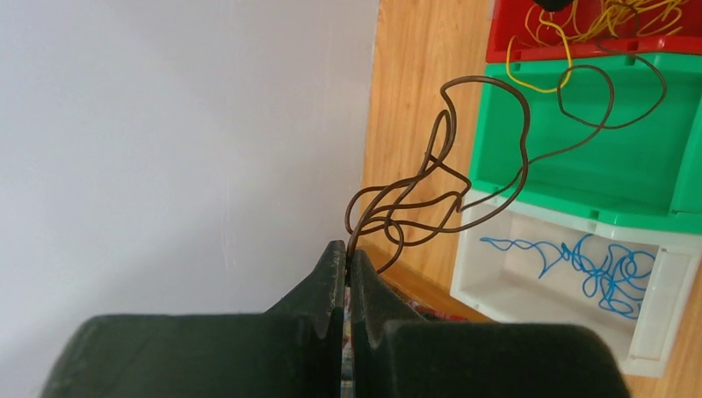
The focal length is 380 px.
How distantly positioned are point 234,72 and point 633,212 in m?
0.473

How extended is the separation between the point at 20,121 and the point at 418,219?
0.493m

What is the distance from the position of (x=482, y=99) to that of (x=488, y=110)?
12 mm

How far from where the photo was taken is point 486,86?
1.197ft

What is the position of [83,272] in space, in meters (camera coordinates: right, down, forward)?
(-0.336, 0.092, 0.468)

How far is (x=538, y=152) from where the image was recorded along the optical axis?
401mm

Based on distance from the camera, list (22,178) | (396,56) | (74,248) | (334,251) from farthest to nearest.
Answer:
(396,56), (74,248), (22,178), (334,251)

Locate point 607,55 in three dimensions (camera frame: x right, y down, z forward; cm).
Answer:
(18.8, -10.5, 27.6)

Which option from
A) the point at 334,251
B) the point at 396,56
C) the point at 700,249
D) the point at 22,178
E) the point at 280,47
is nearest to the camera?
the point at 334,251

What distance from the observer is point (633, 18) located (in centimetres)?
31.1

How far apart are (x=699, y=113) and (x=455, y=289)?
25.0 centimetres

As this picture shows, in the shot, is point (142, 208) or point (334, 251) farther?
point (142, 208)

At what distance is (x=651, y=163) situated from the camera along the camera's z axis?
1.047 ft

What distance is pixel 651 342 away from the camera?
294mm

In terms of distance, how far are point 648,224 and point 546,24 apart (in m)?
0.206

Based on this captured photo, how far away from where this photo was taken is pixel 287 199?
0.602 m

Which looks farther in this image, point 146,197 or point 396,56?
point 396,56

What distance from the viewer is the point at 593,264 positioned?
0.362 metres

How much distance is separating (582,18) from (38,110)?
56.6 cm

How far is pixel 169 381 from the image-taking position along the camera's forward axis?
0.030m

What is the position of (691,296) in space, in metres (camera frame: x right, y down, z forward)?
(0.278, 0.080, 0.305)

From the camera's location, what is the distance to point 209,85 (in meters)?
0.501

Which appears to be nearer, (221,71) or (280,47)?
(221,71)
